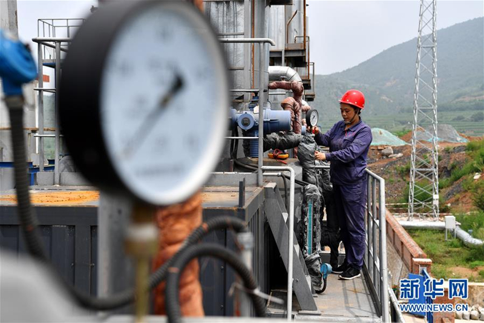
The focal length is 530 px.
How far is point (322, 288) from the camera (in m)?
5.887
